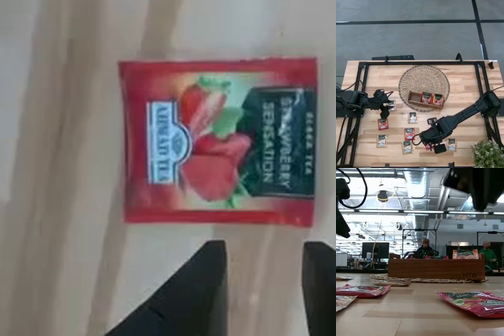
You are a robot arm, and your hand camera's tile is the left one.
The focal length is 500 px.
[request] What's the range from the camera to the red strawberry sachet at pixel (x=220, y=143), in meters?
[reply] roughly 0.193 meters
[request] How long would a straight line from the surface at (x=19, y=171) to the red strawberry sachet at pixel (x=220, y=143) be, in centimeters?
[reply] roughly 8.4 centimeters
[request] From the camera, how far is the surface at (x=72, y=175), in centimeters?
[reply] roughly 20.9 centimeters
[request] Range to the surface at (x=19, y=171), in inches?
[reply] roughly 8.4 inches
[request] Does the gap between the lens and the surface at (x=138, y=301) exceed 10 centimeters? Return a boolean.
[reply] true
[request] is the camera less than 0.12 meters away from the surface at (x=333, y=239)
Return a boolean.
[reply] false
